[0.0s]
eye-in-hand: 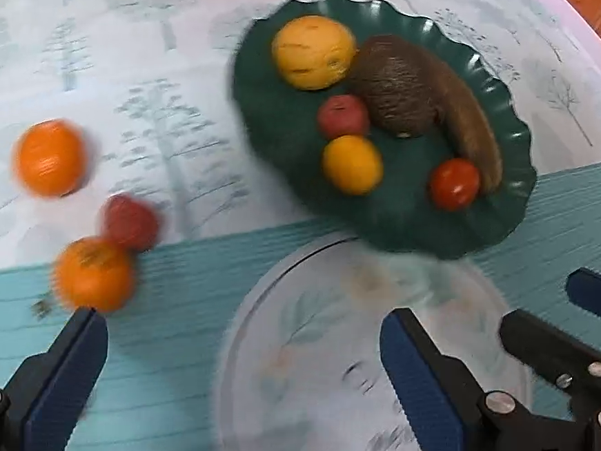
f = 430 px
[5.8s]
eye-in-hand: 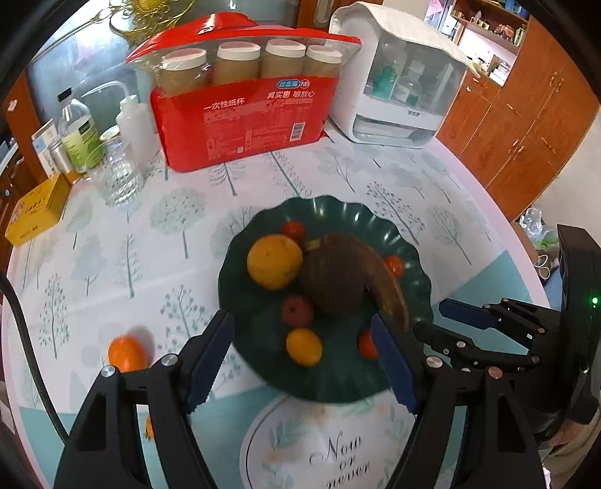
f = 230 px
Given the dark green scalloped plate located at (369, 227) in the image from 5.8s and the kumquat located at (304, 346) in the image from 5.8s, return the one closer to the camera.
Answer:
The kumquat
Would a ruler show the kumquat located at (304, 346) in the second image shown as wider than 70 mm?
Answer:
No
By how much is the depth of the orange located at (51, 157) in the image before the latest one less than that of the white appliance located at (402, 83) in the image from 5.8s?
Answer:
91 mm
